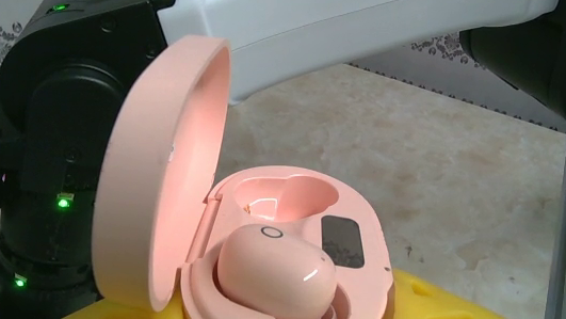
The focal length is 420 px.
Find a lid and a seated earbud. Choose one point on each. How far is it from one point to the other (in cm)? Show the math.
Lid: pixel (157, 176), depth ≈ 5.2 cm
Seated earbud: pixel (275, 273), depth ≈ 6.8 cm
Difference across the image ≈ 2.2 cm
Depth difference = 6.8 - 5.2 = 1.6 cm
Straight-line distance = √(difference across the image² + depth difference²) = √(2.2² + 1.6²) = 2.7 cm
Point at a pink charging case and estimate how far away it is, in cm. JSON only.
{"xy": [143, 246], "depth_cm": 5.3}
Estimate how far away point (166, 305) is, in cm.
7.0
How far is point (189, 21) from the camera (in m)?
0.15
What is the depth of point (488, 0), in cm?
18.7
